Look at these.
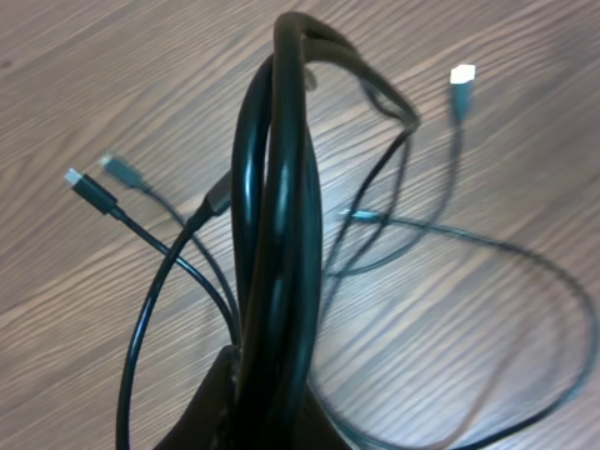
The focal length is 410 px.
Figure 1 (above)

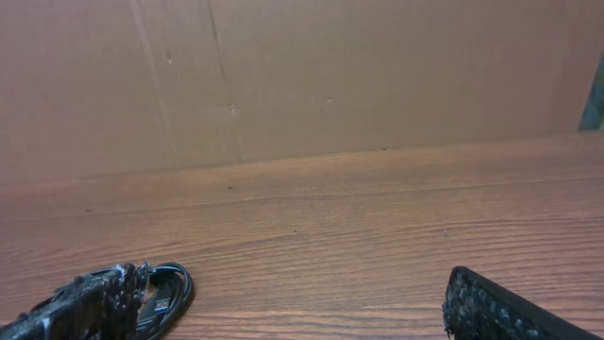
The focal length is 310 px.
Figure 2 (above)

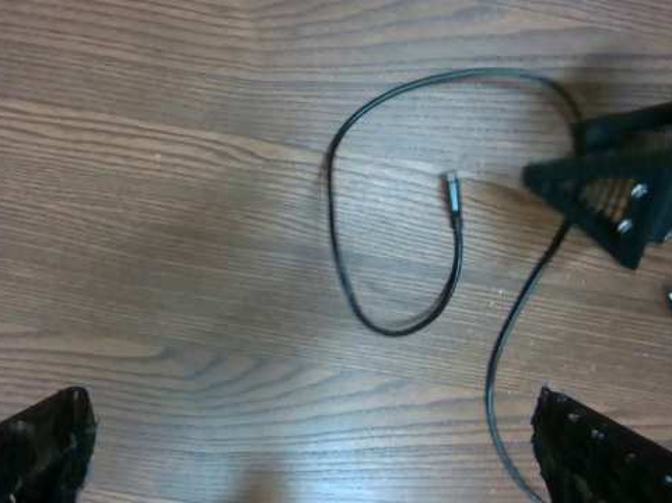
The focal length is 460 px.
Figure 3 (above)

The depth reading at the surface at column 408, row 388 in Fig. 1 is 13.0 in.
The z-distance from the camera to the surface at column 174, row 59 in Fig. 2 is 22.6 in.
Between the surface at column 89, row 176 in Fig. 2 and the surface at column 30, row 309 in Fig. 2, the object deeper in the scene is the surface at column 89, row 176 in Fig. 2.
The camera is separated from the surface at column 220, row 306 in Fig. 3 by 13.2 in.
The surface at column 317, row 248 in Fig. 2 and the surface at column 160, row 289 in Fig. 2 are 7.2 in apart.
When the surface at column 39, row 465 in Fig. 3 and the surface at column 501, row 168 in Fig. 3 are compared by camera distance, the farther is the surface at column 501, row 168 in Fig. 3.
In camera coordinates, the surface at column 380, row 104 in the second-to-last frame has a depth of 23.1 in.
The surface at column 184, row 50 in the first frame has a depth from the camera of 15.1 in.
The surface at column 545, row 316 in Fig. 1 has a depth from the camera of 13.4 in.
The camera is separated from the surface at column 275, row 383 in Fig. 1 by 2.7 in.
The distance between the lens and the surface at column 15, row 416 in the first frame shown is 12.6 in.
